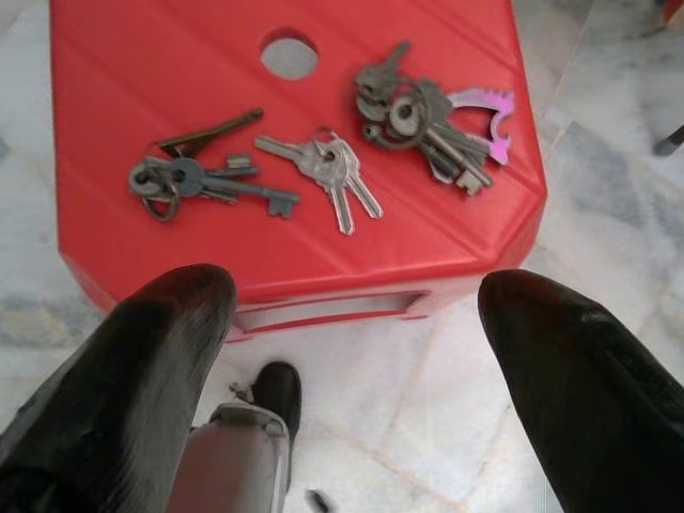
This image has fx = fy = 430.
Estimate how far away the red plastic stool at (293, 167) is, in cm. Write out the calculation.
Physical span ≈ 27.1 cm
Edge pixels: (56, 167), (543, 167)
Span in pixels = 543 − 56 = 487 px
Depth = focal length × physical span ÷ span in pixels = 430 × 27.1 ÷ 487 = 23.9 cm
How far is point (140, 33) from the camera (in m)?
0.248
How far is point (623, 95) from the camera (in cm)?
71.3
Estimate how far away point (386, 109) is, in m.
0.226
